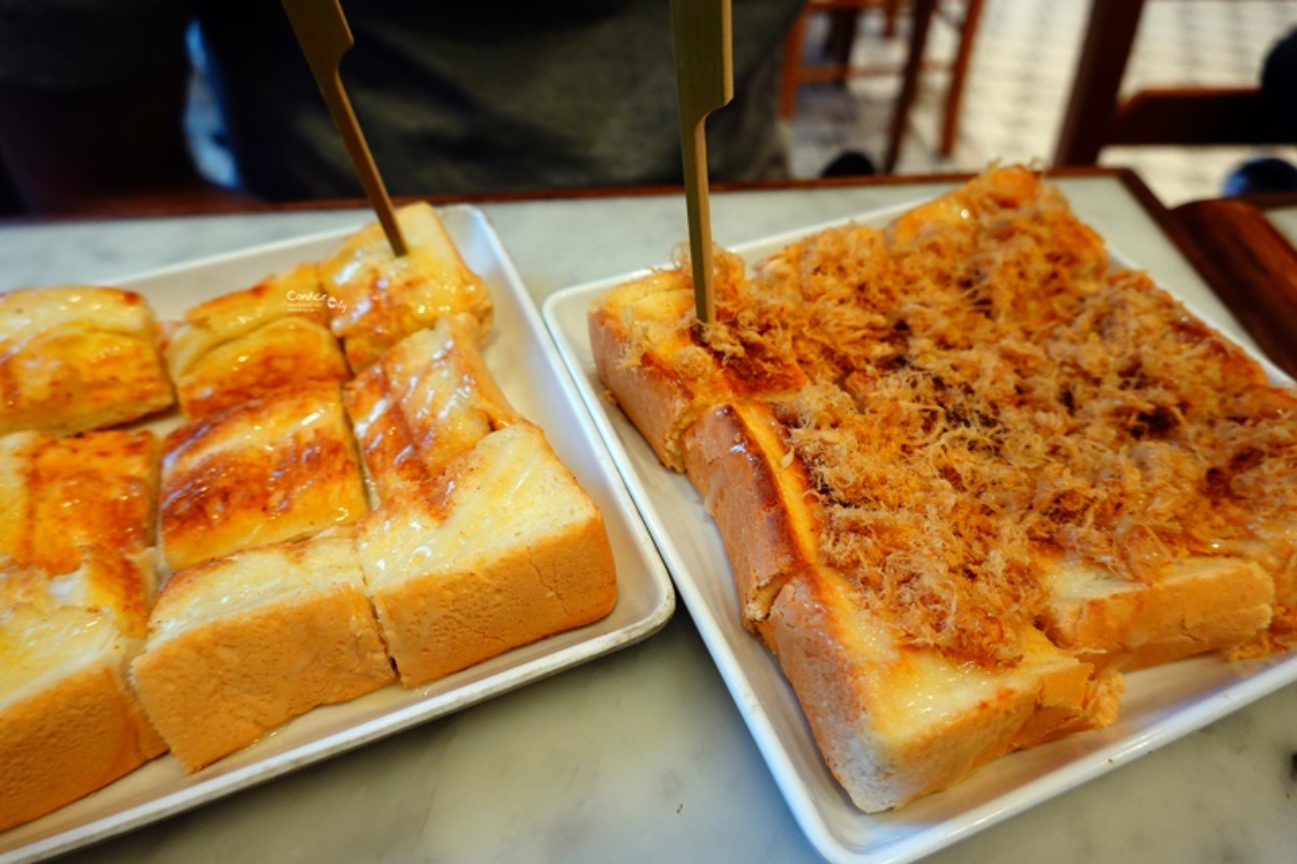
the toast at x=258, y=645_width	4.0 cm.
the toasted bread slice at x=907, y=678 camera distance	14.5 cm.
